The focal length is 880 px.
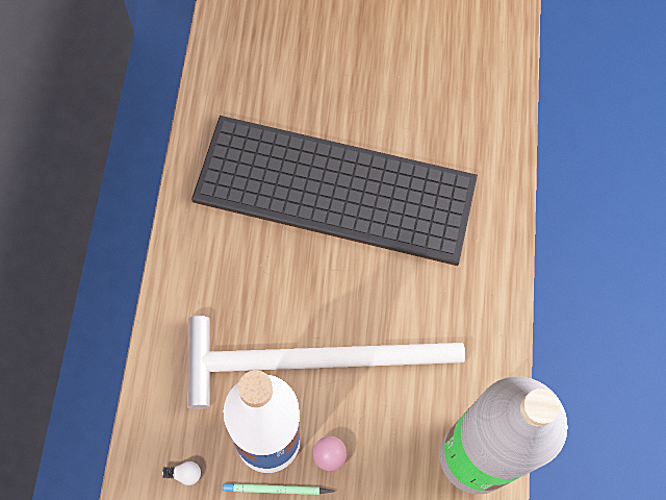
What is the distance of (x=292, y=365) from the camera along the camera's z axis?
106.9 centimetres

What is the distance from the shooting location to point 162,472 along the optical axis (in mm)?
1019

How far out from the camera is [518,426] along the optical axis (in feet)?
2.596

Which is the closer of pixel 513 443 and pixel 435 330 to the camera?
pixel 513 443

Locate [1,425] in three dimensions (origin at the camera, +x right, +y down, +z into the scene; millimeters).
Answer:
(-547, 289, 1441)

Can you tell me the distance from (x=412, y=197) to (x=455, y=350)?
0.697ft

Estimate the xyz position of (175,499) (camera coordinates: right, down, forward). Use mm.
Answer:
(-185, 292, 1028)

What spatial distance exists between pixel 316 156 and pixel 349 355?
0.907 ft

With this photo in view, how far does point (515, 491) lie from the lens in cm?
104.5

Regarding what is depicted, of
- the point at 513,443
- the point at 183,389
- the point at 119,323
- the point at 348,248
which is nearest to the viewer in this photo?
the point at 513,443

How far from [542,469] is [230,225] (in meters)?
0.880

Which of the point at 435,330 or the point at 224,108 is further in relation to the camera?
the point at 224,108

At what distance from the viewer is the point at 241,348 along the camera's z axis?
1.096m

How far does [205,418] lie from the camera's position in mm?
1064

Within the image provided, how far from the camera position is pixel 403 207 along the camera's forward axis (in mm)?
1153

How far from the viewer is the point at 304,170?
3.832 ft

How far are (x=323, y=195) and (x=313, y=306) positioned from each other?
149mm
